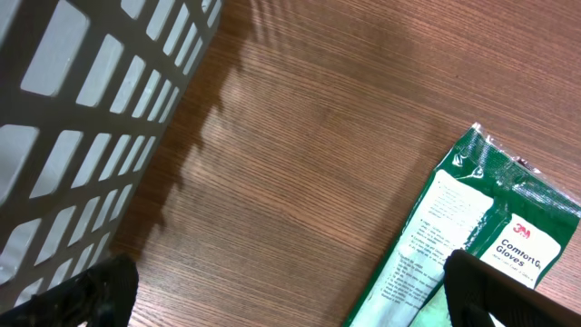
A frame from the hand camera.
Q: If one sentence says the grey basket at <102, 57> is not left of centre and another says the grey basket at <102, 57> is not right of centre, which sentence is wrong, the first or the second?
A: the first
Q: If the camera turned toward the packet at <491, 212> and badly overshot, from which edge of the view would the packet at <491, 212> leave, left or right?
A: left
